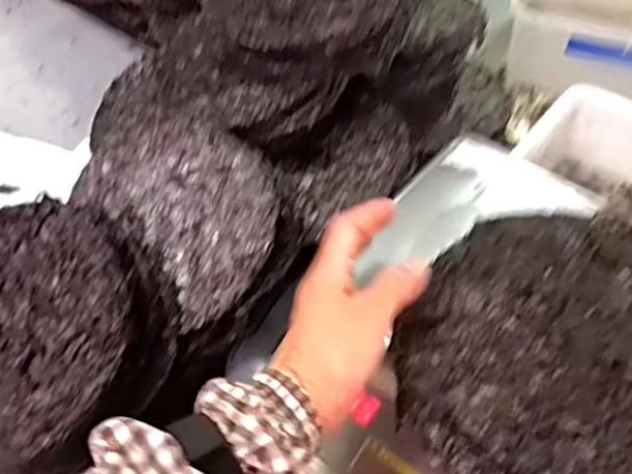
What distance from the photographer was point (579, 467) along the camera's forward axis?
359 millimetres

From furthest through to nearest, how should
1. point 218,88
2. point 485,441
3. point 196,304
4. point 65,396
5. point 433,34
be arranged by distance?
point 433,34 → point 218,88 → point 196,304 → point 65,396 → point 485,441

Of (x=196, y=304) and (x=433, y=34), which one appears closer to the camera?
(x=196, y=304)

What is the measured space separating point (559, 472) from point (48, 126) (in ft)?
2.895

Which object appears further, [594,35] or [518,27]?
[518,27]

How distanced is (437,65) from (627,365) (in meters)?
0.474

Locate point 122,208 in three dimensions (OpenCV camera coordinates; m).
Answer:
(-0.175, -0.026, 0.600)

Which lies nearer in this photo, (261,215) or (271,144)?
(261,215)

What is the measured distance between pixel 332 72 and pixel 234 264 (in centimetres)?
22.5

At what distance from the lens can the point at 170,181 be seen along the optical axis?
0.602 meters

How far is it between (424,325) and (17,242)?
0.328m

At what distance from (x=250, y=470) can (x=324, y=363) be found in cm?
6.9

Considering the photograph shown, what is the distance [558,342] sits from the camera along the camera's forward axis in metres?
0.416

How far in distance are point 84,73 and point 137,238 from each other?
0.599 metres

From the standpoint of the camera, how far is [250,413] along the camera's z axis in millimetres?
339

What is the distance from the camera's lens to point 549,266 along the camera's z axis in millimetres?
451

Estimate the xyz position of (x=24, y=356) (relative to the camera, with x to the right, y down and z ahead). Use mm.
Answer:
(-219, 89, 502)

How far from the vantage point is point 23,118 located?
1.000m

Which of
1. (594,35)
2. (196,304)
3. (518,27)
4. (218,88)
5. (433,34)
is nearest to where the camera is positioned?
(196,304)

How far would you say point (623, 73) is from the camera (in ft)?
3.073

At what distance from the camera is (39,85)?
1058mm

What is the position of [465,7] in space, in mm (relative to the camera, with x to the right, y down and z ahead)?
(183, -281, 807)

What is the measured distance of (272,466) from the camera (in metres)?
0.331
